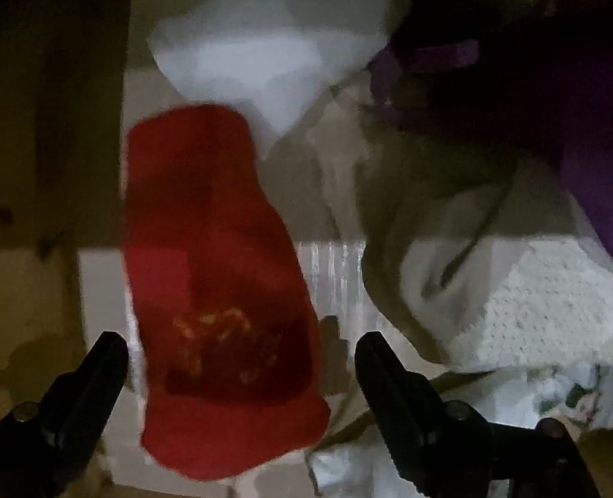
Operator: Checking: how far is the spot at pixel <90, 256> from my camera right now (cm)?
Robot: 13.6 cm
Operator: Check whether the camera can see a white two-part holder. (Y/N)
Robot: N
Operator: Find a white garment. Give the pixel, then the depth in cm.
Robot: <280, 32>, 9.8 cm
